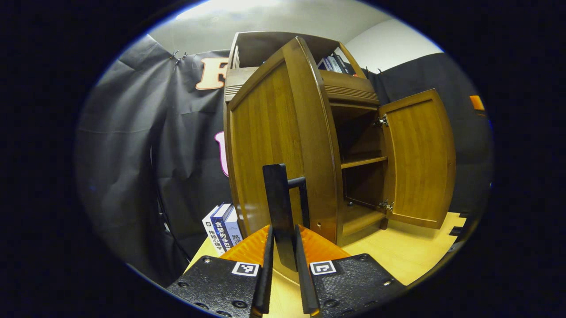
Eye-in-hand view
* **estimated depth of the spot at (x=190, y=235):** 50.4 centimeters.
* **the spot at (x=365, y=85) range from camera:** 39.0 centimeters.
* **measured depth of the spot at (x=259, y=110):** 21.0 centimeters.
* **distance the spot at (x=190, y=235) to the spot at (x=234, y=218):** 44.0 centimeters.
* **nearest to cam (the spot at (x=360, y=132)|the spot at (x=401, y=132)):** The spot at (x=401, y=132).
